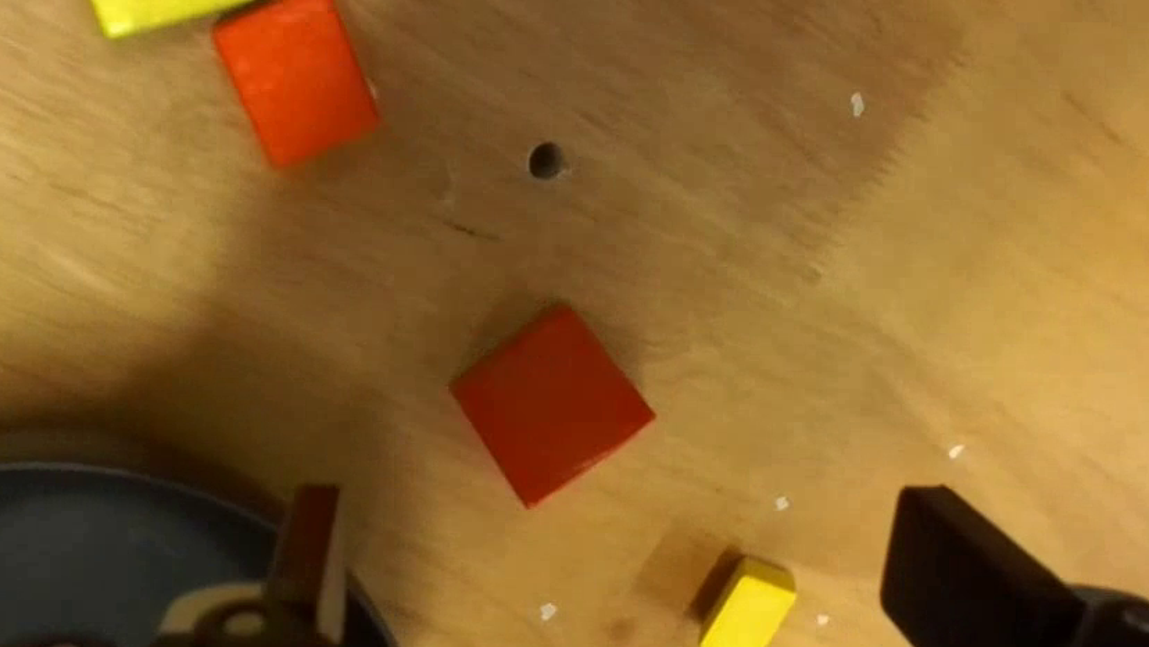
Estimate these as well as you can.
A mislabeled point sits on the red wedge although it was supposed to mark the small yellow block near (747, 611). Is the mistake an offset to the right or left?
left
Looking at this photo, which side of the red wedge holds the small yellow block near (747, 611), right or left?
right
